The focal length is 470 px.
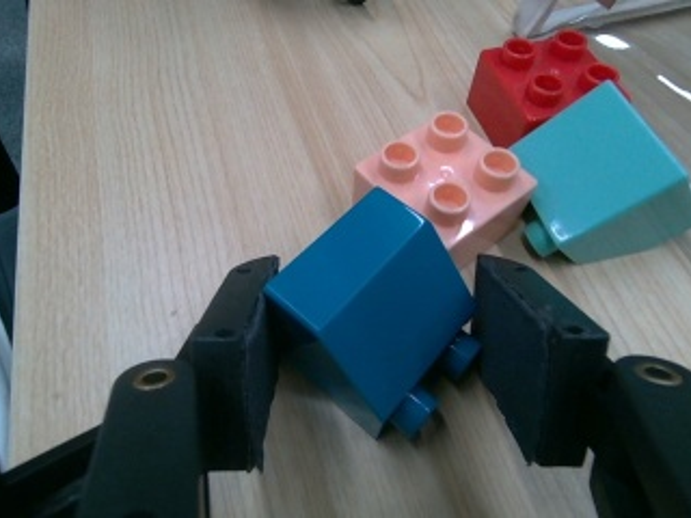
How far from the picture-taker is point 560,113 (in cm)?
11.7

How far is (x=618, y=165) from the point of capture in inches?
4.12

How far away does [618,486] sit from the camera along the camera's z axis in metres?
0.06

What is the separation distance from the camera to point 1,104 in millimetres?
996

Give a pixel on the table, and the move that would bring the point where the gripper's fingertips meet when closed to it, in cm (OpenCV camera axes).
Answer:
(152,162), offset (-6.5, -3.5, 2.6)

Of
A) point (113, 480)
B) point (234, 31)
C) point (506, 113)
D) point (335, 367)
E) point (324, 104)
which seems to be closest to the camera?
point (113, 480)

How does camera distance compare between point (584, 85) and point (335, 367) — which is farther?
point (584, 85)

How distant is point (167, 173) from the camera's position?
137 mm

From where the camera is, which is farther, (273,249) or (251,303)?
(273,249)

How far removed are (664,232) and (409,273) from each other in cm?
7.9

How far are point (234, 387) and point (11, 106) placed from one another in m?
1.21

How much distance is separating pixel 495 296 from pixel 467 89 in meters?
0.10

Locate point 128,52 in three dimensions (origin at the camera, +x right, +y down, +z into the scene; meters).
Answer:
(-0.078, -0.074, 0.166)

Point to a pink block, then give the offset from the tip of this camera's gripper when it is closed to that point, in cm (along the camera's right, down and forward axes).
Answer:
[448,180], offset (1.6, -2.4, -0.8)

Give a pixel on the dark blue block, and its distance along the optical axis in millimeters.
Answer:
(368, 309), 72 millimeters

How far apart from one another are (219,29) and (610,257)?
15.2 centimetres

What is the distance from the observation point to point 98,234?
126mm

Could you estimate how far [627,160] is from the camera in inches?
4.08

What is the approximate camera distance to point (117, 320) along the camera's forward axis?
0.11m

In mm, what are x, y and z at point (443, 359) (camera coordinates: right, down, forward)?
(18, 18, 85)
